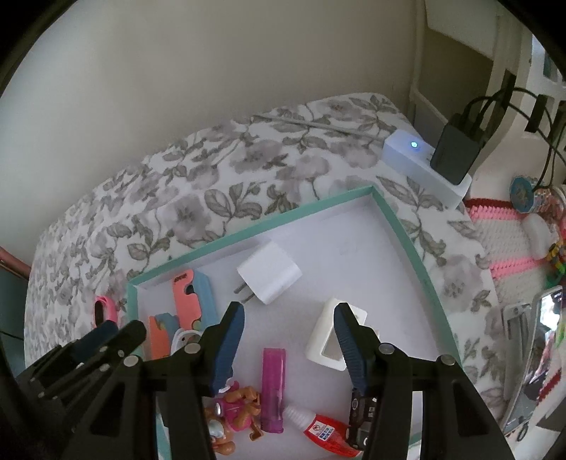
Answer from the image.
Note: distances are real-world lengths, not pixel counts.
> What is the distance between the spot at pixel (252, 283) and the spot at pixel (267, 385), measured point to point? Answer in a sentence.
The estimated distance from the spot at pixel (267, 385) to the spot at pixel (252, 283) is 8.9 centimetres.
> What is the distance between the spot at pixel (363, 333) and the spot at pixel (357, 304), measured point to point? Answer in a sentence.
The estimated distance from the spot at pixel (357, 304) to the spot at pixel (363, 333) is 10.5 centimetres.
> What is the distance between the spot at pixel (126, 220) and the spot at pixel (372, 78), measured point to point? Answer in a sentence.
The estimated distance from the spot at pixel (372, 78) to the spot at pixel (126, 220) is 51.6 centimetres.
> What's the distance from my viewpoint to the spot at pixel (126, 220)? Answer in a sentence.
Seen from the camera, the spot at pixel (126, 220) lies at a depth of 27.1 centimetres.
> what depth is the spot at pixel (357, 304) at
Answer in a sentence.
The distance from the camera to the spot at pixel (357, 304) is 18.0 centimetres.
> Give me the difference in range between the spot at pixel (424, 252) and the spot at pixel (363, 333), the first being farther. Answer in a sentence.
Behind the spot at pixel (363, 333), at a greater camera distance, sits the spot at pixel (424, 252), by 10.7 centimetres.
